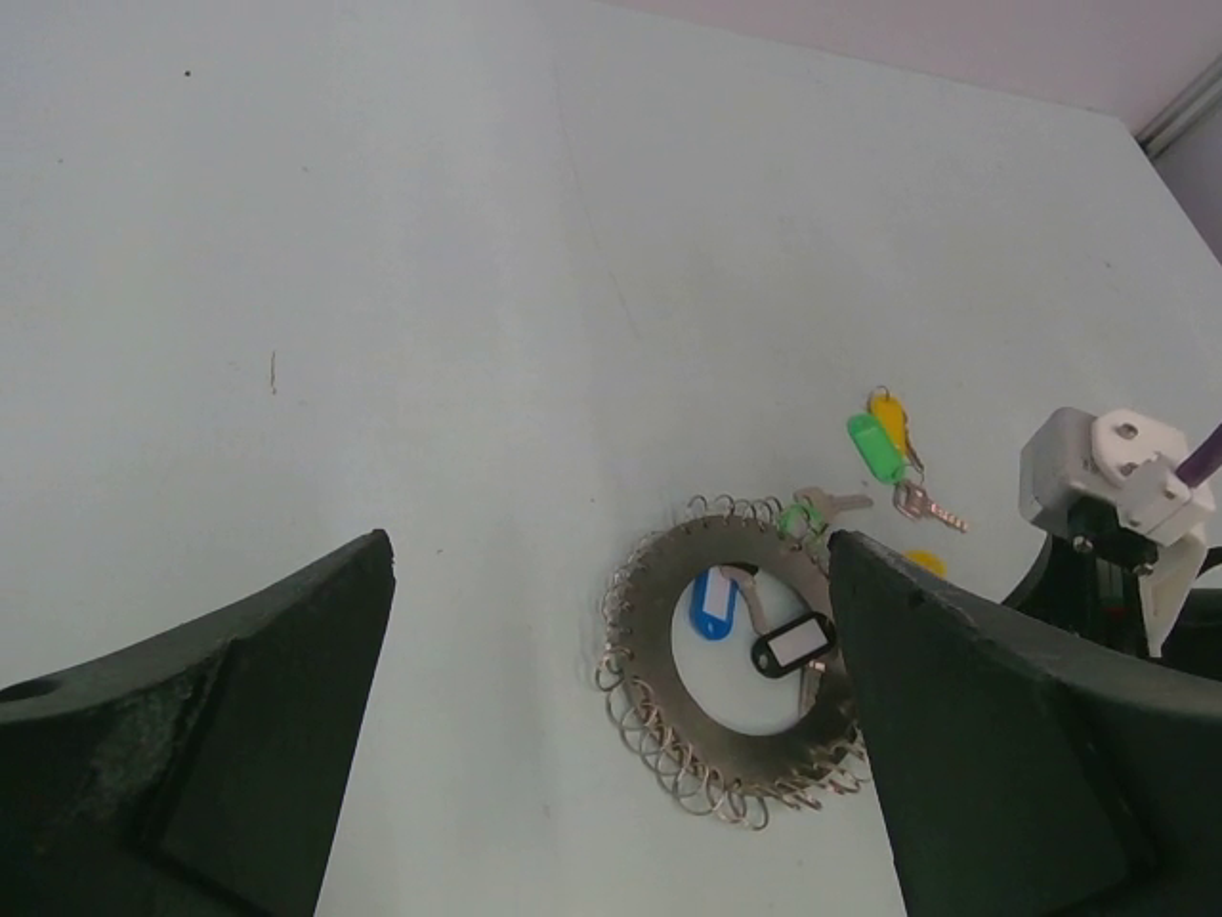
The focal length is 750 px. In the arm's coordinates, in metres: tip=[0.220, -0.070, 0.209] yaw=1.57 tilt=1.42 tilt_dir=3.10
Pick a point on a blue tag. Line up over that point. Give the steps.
Blue tag: pixel (715, 593)
Going straight down, the gripper lands at: (479, 736)
Gap right in the image ≈ 0.111 m
Gap up in the image ≈ 0.074 m
Image right, in the arm's axes = (cos(yaw), sin(yaw)) = (cos(1.57), sin(1.57)) = (0.001, 1.000)
Image up, in the arm's axes = (-sin(yaw), cos(yaw)) = (-1.000, 0.001)
Move = gap right * image right + gap up * image up = 0.111 * (0.001, 1.000) + 0.074 * (-1.000, 0.001) = (-0.074, 0.111) m
Target = tip + move = (0.220, -0.070) + (-0.074, 0.111) = (0.146, 0.041) m
Distance to move = sqrt((-0.074)^2 + 0.111^2) = 0.133 m
Lined up to begin with (within 0.02 m)? 0.133 >= 0.02, so no
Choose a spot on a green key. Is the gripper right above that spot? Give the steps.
Green key: pixel (884, 459)
Going straight down, the gripper lands at: (479, 736)
Gap right in the image ≈ 0.231 m
Gap up in the image ≈ 0.173 m
Image right, in the arm's axes = (cos(yaw), sin(yaw)) = (cos(1.57), sin(1.57)) = (0.001, 1.000)
Image up, in the arm's axes = (-sin(yaw), cos(yaw)) = (-1.000, 0.001)
Move = gap right * image right + gap up * image up = 0.231 * (0.001, 1.000) + 0.173 * (-1.000, 0.001) = (-0.173, 0.231) m
Target = tip + move = (0.220, -0.070) + (-0.173, 0.231) = (0.047, 0.161) m
Distance to move = sqrt((-0.173)^2 + 0.231^2) = 0.289 m
Lined up (within 0.02 m)? 0.289 >= 0.02, so no
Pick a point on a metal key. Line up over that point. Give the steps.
Metal key: pixel (913, 505)
Going straight down, the gripper lands at: (479, 736)
Gap right in the image ≈ 0.247 m
Gap up in the image ≈ 0.145 m
Image right, in the arm's axes = (cos(yaw), sin(yaw)) = (cos(1.57), sin(1.57)) = (0.001, 1.000)
Image up, in the arm's axes = (-sin(yaw), cos(yaw)) = (-1.000, 0.001)
Move = gap right * image right + gap up * image up = 0.247 * (0.001, 1.000) + 0.145 * (-1.000, 0.001) = (-0.145, 0.247) m
Target = tip + move = (0.220, -0.070) + (-0.145, 0.247) = (0.075, 0.177) m
Distance to move = sqrt((-0.145)^2 + 0.247^2) = 0.286 m
Lined up to begin with (within 0.02 m)? 0.286 >= 0.02, so no
